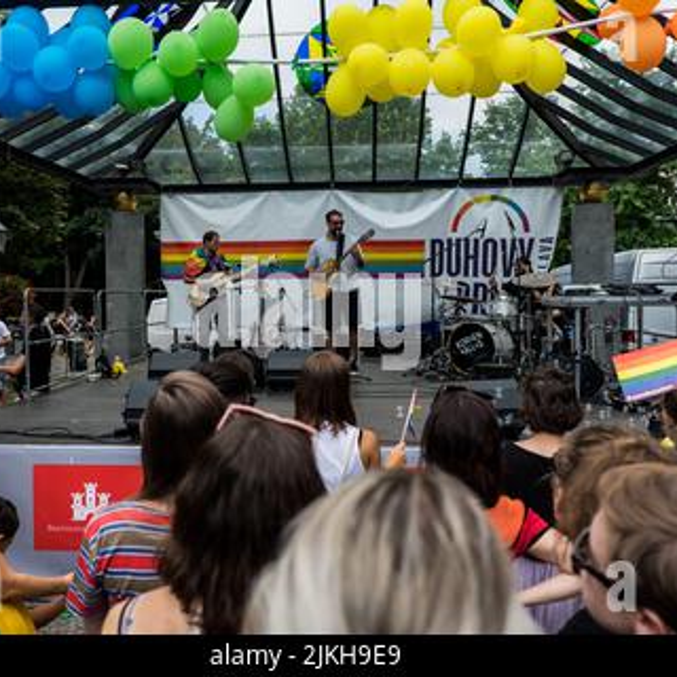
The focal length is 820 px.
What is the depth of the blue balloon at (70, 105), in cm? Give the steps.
Endpoints: (61, 92), (74, 119)
Actual size ≈ 18.7 cm
Apparent size = √((74 - 61)² + (119 - 92)²) = 30 px
Distance from the camera = focal length × actual size / apparent size = 820 × 18.7 / 30 = 511.1 cm
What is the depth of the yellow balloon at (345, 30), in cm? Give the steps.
Endpoints: (345, 3), (345, 57)
Actual size ≈ 33.3 cm
Apparent size = 57 - 3 = 54 px
Distance from the camera = focal length × actual size / apparent size = 820 × 33.3 / 54 = 505.7 cm
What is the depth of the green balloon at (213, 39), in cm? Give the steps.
Endpoints: (216, 8), (216, 63)
Actual size ≈ 34.1 cm
Apparent size = 63 - 8 = 55 px
Distance from the camera = focal length × actual size / apparent size = 820 × 34.1 / 55 = 508.4 cm
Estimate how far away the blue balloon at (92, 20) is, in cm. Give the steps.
Endpoints: (70, 19), (111, 22)
Actual size ≈ 26.5 cm
Apparent size = √((111 - 70)² + (22 - 19)²) = 41 px
Distance from the camera = focal length × actual size / apparent size = 820 × 26.5 / 41 = 530.0 cm
